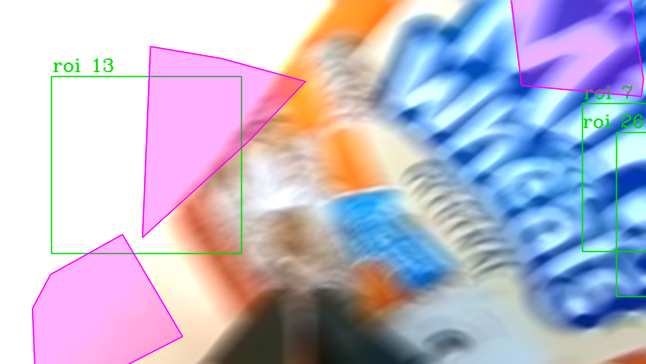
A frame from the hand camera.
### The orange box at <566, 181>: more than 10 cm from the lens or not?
no

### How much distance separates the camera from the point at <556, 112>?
approximately 8.2 cm

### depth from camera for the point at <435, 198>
approximately 9.4 cm

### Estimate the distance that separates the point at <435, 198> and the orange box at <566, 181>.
approximately 1.8 cm

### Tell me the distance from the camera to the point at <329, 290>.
approximately 11.1 cm

